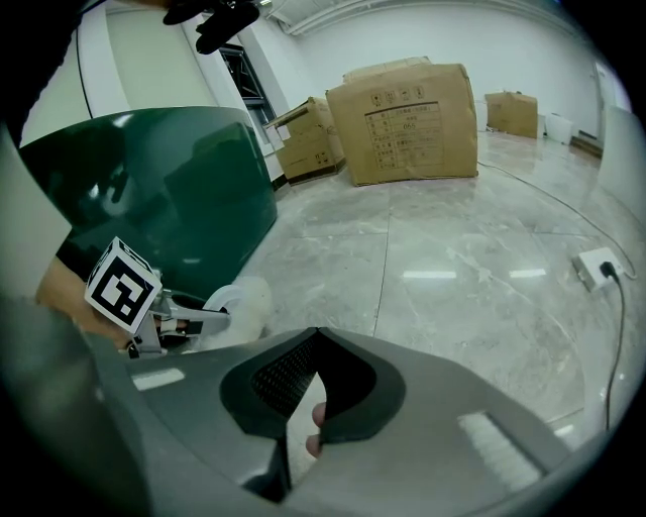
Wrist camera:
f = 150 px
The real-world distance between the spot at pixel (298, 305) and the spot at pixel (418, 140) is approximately 27.0 inches.
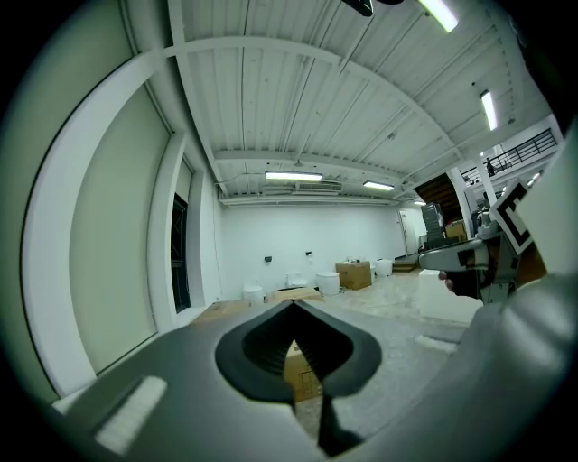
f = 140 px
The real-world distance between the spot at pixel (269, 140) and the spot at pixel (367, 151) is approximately 71.9 inches.
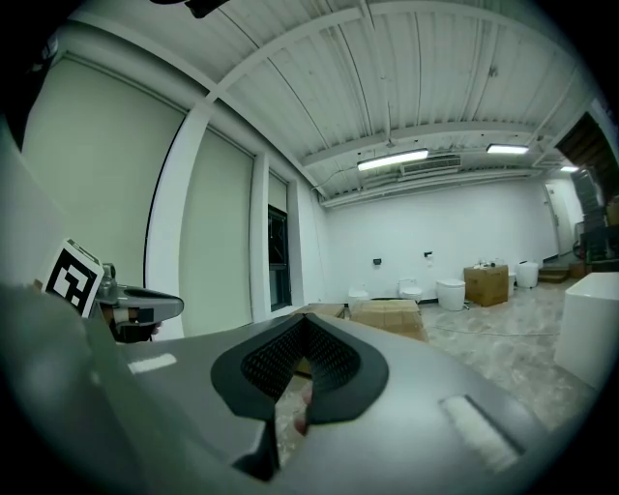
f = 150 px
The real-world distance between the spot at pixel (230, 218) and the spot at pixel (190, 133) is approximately 33.5 inches.
